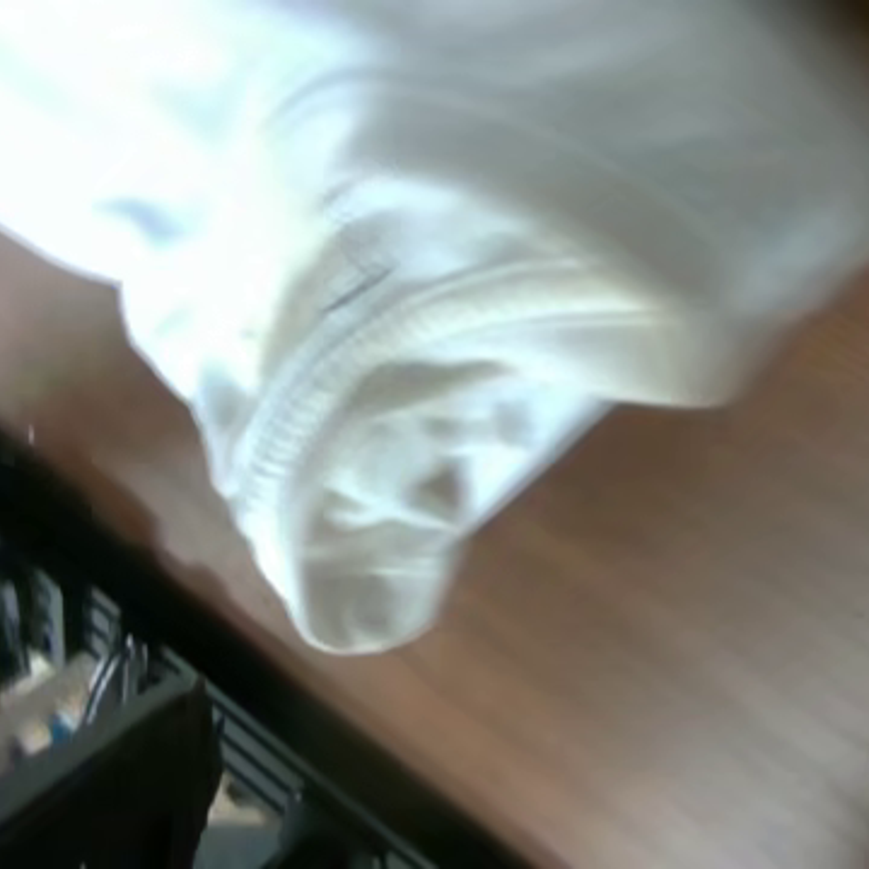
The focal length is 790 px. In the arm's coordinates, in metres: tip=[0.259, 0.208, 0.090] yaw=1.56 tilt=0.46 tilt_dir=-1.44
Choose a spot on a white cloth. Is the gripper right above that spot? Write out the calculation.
White cloth: pixel (445, 300)
Going straight down, the gripper lands at: (755, 394)
Offset right in the picture ~ -0.049 m
Offset up in the picture ~ 0.028 m
Picture right, in the arm's axes = (cos(yaw), sin(yaw)) = (cos(1.56), sin(1.56)) = (0.011, 1.000)
Picture up, in the arm's axes = (-sin(yaw), cos(yaw)) = (-1.000, 0.011)
Move = offset right * picture right + offset up * picture up = -0.049 * (0.011, 1.000) + 0.028 * (-1.000, 0.011) = (-0.029, -0.049) m
Goal = tip + move = (0.259, 0.208) + (-0.029, -0.049) = (0.230, 0.159) m
Distance to move = sqrt((-0.029)**2 + (-0.049)**2) = 0.057 m
Lined up (within 0.02 m)? 0.057 >= 0.02, so no
